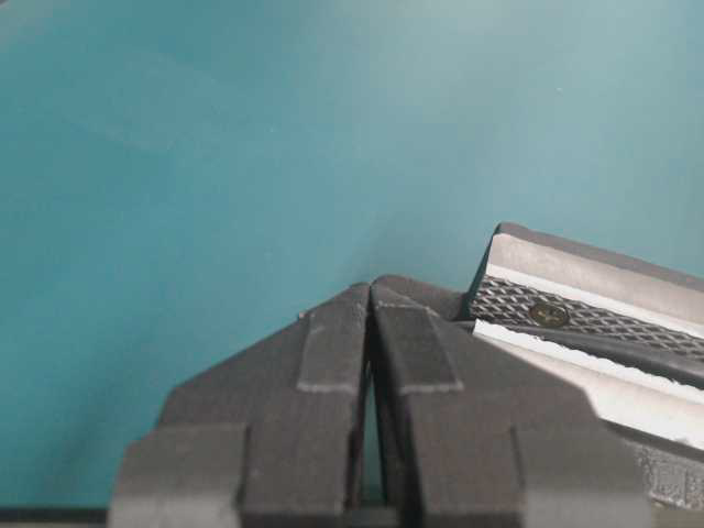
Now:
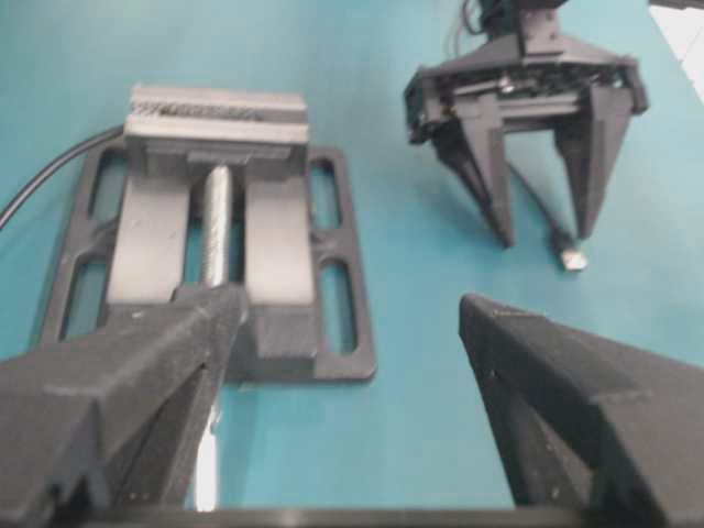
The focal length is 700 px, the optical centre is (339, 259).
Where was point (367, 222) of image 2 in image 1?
out of view
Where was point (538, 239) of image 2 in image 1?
out of view
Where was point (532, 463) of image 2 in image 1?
on the gripper
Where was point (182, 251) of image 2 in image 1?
out of view
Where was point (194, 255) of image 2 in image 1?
out of view
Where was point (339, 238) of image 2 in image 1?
out of view
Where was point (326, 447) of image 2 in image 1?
out of view
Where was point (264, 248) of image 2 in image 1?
out of view
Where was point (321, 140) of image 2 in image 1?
out of view
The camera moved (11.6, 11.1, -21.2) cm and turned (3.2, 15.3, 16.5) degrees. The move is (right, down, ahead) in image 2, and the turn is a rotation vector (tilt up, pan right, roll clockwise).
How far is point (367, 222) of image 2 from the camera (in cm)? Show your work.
Match in image 1: out of view, so can't triangulate
Depth by eye ≈ 44.4 cm
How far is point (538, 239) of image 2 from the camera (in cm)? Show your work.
Match in image 1: out of view, so can't triangulate
Depth by eye ≈ 45.4 cm
